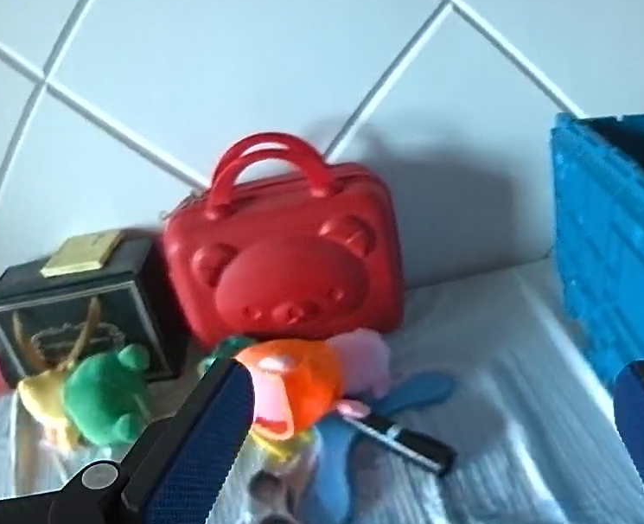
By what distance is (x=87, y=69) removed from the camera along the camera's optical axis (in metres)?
0.65

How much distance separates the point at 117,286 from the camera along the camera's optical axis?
0.66 meters

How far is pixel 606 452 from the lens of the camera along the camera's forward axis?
0.47 meters

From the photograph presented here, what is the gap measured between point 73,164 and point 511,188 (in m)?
0.67

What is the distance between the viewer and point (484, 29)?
2.188 ft

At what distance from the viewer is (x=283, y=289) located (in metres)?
0.63

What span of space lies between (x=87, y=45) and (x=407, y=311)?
0.59 m

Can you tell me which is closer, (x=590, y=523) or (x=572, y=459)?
(x=590, y=523)

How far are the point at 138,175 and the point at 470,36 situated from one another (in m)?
0.51

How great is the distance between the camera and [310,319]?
65.8cm

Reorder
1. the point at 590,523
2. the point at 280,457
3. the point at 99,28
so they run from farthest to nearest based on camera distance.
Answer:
the point at 99,28
the point at 280,457
the point at 590,523

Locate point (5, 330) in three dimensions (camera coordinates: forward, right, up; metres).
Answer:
(0.677, -0.468, -0.106)

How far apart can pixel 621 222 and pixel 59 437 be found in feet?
2.27

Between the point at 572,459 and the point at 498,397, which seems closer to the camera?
the point at 572,459

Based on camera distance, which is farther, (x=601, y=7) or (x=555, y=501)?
(x=601, y=7)

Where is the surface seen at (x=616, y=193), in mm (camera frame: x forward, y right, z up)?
(383, 237, 54)

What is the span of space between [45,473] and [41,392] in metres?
0.11

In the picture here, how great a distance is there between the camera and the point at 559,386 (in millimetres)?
575

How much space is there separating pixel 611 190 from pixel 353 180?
317mm

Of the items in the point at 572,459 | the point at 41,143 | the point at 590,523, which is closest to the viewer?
the point at 590,523

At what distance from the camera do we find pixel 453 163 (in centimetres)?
75.9

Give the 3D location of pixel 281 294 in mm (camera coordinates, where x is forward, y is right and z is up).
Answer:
(636, -49, -39)

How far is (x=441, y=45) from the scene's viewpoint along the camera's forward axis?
0.68 meters
